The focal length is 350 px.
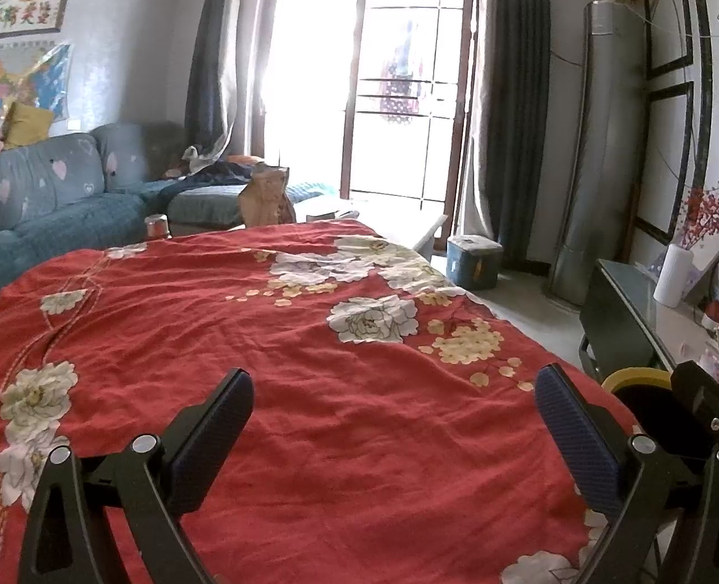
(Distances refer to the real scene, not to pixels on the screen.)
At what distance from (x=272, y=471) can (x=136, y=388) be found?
16.7cm

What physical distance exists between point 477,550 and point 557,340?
1475 millimetres

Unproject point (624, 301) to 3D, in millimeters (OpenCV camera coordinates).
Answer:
(828, 38, 857)

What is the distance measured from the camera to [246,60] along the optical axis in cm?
216.7

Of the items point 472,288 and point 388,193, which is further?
point 388,193

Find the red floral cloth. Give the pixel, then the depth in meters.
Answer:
[300, 369], 0.329 meters

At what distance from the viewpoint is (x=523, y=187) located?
1.810 meters

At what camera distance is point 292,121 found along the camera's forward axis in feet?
8.111

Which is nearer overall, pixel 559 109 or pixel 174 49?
pixel 559 109

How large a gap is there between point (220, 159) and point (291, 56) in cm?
99.4

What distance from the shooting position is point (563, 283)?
170.3 centimetres

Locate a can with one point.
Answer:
(155, 226)

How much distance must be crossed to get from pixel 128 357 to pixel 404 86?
2.430m

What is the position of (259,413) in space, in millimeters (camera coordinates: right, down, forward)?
(-86, 102, 271)

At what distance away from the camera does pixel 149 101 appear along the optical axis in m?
2.350

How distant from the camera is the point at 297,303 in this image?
0.438 meters

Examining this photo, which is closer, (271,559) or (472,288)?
(271,559)

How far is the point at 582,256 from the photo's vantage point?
5.212 ft

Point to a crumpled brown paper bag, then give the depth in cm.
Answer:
[265, 196], 102.4 cm

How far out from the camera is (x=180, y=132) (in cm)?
247.7
